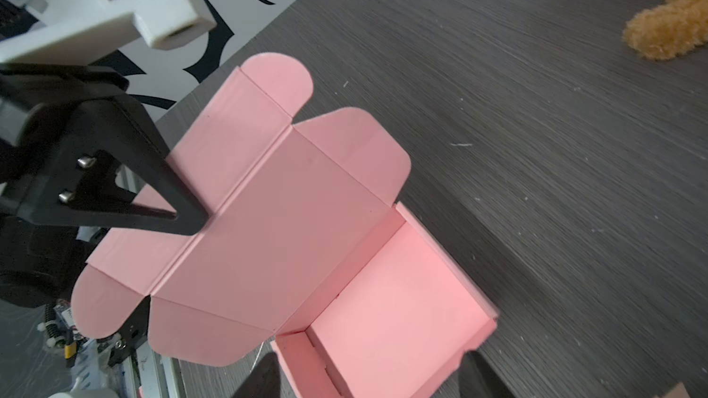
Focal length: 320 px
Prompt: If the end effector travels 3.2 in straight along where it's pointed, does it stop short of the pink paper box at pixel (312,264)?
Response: yes

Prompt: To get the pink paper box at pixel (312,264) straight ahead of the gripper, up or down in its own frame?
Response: down

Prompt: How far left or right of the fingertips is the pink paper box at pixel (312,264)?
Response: 1.7 in to the left

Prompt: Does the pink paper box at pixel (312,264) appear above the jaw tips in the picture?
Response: yes

